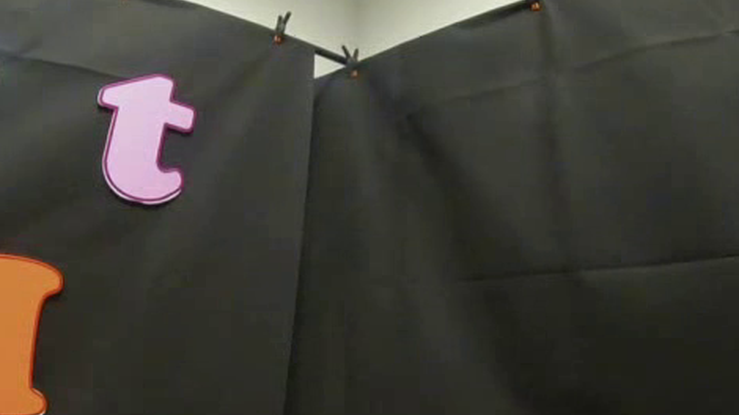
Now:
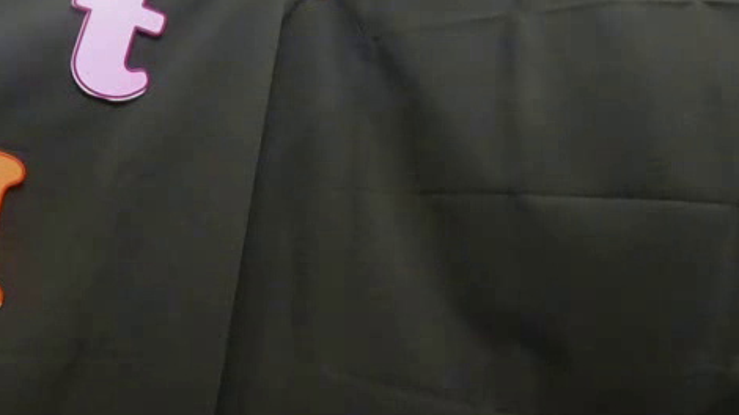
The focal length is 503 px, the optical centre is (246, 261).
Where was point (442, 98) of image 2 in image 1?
[483, 175]
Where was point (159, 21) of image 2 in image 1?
[188, 116]
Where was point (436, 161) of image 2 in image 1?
[483, 243]
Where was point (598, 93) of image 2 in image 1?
[640, 152]
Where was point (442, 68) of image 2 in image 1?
[480, 143]
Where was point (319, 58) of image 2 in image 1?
[355, 144]
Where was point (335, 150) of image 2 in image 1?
[379, 238]
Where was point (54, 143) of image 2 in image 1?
[90, 251]
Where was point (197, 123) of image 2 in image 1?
[235, 223]
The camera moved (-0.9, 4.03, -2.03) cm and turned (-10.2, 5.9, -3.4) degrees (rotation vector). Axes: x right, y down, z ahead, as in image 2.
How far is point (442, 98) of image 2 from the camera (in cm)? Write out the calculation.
Match in image 1: (483, 175)
Lens distortion: too large to triangulate
Depth by eye ≈ 69.6 cm
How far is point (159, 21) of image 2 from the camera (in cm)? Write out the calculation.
Match in image 1: (188, 116)
Lens distortion: too large to triangulate
Depth by eye ≈ 76.4 cm
